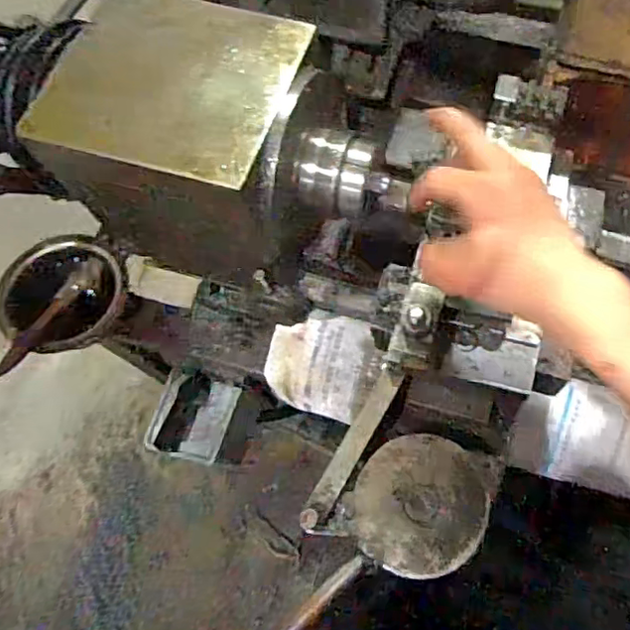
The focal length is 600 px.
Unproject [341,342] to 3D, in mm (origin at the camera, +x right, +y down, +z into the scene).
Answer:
(31, 30, 654)

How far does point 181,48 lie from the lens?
2.063 ft

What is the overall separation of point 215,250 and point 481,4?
40.3 centimetres

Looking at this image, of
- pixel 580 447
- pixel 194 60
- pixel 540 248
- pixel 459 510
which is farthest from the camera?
pixel 194 60

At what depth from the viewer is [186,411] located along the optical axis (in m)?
0.720

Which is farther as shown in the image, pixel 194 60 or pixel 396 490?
pixel 194 60

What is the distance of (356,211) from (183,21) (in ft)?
1.003

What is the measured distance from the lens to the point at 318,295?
1.900ft

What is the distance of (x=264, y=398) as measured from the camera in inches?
29.88

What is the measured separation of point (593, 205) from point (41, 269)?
58.2 cm

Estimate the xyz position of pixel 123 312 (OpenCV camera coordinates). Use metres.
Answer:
(-0.210, -0.004, 0.718)

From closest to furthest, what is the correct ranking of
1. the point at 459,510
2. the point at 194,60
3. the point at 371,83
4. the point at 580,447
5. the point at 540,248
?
the point at 540,248 → the point at 459,510 → the point at 580,447 → the point at 194,60 → the point at 371,83

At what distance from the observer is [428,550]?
43.1cm

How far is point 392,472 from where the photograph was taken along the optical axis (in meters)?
0.454

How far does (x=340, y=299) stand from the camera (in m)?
0.585

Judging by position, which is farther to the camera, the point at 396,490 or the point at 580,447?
the point at 580,447

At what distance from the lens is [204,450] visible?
0.720m

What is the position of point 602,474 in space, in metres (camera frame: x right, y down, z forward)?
(0.289, 0.162, 0.568)

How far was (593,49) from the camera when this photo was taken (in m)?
0.518

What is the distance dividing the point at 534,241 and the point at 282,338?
0.394 m

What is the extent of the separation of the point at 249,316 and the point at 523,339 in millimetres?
372

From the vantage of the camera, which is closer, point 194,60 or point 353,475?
point 353,475

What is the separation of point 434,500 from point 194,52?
498mm
